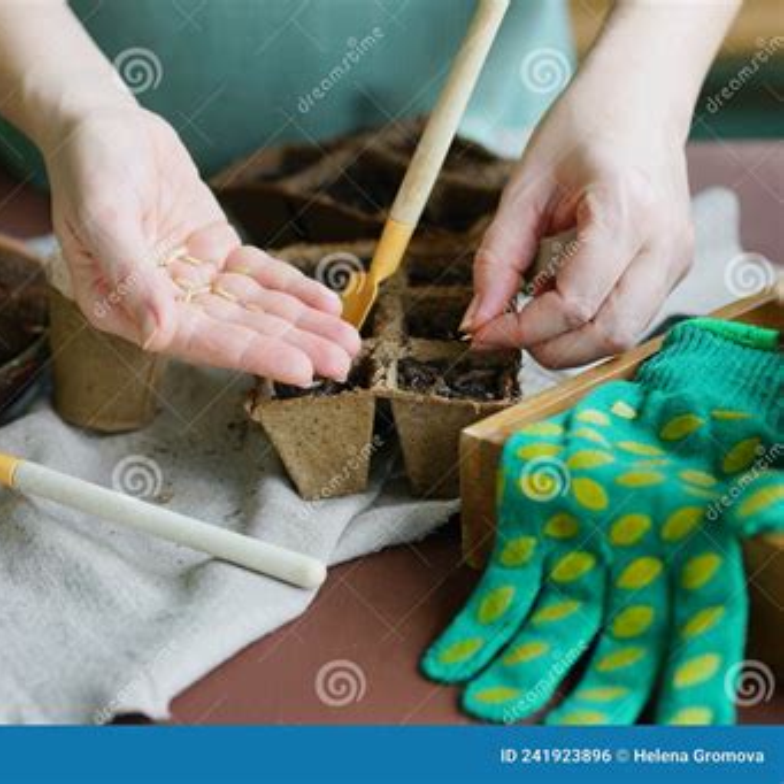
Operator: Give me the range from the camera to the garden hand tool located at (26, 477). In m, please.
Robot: 0.937 metres
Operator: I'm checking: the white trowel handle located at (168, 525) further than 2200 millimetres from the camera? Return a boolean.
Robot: false
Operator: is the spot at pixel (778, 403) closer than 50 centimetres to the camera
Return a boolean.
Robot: false
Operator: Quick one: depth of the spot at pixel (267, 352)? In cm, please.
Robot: 91.8 centimetres
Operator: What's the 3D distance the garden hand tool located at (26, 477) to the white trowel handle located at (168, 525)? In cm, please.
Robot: 7.9 centimetres
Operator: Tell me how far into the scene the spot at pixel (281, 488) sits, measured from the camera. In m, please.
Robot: 0.951 metres
